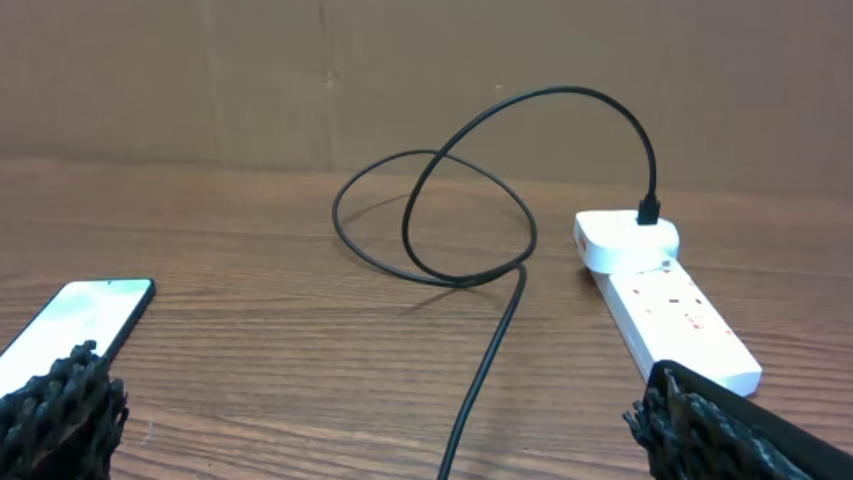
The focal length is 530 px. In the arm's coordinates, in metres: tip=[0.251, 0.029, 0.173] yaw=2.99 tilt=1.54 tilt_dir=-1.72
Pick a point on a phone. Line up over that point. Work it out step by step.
Phone: pixel (36, 349)
Spot straight below the gripper: below the image
Offset right in the image ≈ -0.248 m
Offset up in the image ≈ 0.206 m
Image right, in the arm's axes = (cos(yaw), sin(yaw)) = (cos(2.99), sin(2.99)) = (-0.989, 0.151)
Image up, in the arm's axes = (-sin(yaw), cos(yaw)) = (-0.151, -0.989)
Move = offset right × image right + offset up × image up = -0.248 × (-0.989, 0.151) + 0.206 × (-0.151, -0.989) = (0.214, -0.241) m
New position = tip + move = (0.251, 0.029) + (0.214, -0.241) = (0.465, -0.212) m
Length of the move = √(0.214² + (-0.241)²) = 0.322 m
Already lined up (within 0.02 m)? 0.322 ≥ 0.02, so no
